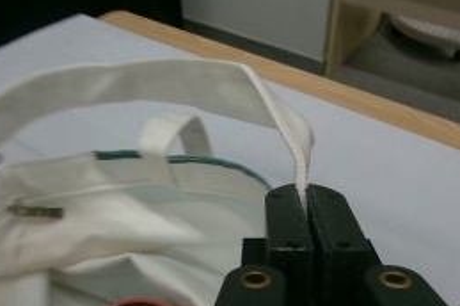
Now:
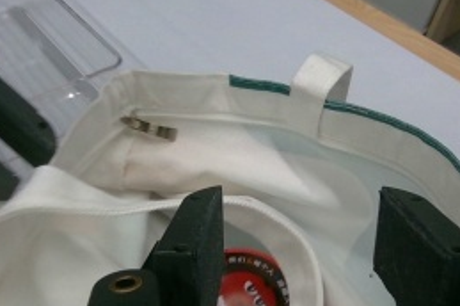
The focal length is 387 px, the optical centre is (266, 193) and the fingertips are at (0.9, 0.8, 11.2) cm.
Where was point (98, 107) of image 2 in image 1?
out of view
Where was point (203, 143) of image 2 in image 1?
[87, 213]
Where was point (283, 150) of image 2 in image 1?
[158, 202]
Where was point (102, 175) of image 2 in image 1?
out of view
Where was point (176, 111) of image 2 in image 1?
[57, 191]
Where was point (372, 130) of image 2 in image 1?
[210, 172]
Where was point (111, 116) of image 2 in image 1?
out of view
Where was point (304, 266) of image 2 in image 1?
[184, 300]
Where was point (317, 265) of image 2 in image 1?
[198, 295]
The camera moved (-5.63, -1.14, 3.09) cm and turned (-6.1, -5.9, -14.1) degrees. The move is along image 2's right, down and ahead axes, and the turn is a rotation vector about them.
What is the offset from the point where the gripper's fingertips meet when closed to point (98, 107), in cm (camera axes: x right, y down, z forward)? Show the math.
Same point in image 1: out of view, so can't triangulate
Depth ~ 22.8 cm
Right of the camera = (x - centre x) * depth / focal length = (98 - 266) * 22.8 / 387 = -9.9 cm
Down from the camera = (y - centre y) * depth / focal length = (107 - 193) * 22.8 / 387 = -5.1 cm
From the fingertips = (right, down, depth) - fingertips = (-9.9, -5.1, 22.8) - (0.9, 0.8, 11.2) = (-10.8, -5.9, 11.6) cm
Between the fingers? no
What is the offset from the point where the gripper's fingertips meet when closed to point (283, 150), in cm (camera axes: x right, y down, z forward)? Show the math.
Same point in image 1: (158, 202)
Lens distortion: small
Without the rotation = (158, 202) rotated by (6.1, 5.9, 14.1) degrees = (205, 140)
Disparity in x = 205 - 283 = -78 px
Pixels from centre = 205 - 266 = -61 px
Depth = (focal length * move right - pixels from centre * move ahead) / disparity = (387 * (-5.63) - (-61) * 3.09) / (-78) = (-2178.81 - (-188.49)) / (-78) = -1990.32 / (-78) = 25.5 cm
Right of the camera = (x - centre x) * depth / focal length = (283 - 266) * 25.5 / 387 = 1.1 cm
Down from the camera = (y - centre y) * depth / focal length = (150 - 193) * 25.5 / 387 = -2.8 cm
From the fingertips = (right, down, depth) - fingertips = (1.1, -2.8, 25.5) - (0.9, 0.8, 11.2) = (0.2, -3.6, 14.3) cm
Between the fingers? no
